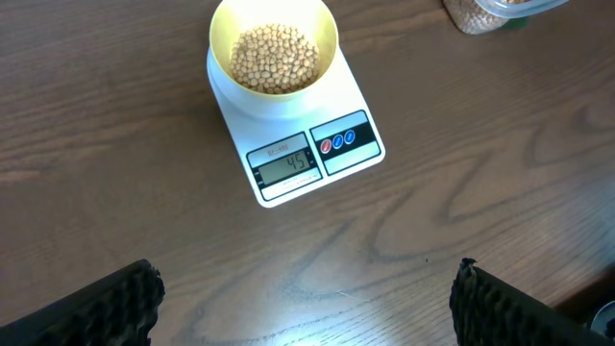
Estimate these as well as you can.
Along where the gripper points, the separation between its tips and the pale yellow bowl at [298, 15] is 11 inches.
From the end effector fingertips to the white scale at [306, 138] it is 10 inches.
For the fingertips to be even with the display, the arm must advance 9 inches.
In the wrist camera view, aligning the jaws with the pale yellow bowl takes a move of 0 inches left and 3 inches up.
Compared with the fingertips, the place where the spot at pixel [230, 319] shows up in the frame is lower.
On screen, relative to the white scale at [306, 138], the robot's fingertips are lower.
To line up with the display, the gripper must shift left.
